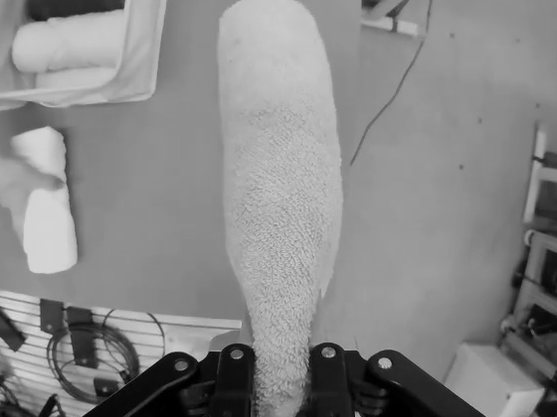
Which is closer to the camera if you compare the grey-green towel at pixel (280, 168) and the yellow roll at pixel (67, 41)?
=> The grey-green towel is closer to the camera.
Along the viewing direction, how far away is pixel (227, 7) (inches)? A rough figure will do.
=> 19 inches from the camera.
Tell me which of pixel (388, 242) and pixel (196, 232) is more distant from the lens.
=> Looks like pixel (388, 242).
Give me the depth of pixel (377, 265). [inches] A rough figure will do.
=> Pixel (377, 265) sits about 62 inches away.
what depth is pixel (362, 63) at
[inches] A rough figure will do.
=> Estimated at 56 inches.
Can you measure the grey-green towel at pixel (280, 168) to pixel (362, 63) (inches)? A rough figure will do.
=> About 58 inches.
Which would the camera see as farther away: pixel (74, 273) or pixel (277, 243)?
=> Pixel (74, 273) sits farther back.
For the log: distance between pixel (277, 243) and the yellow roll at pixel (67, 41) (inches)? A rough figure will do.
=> About 18 inches, straight-line.
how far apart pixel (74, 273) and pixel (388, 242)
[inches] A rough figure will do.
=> They're about 53 inches apart.
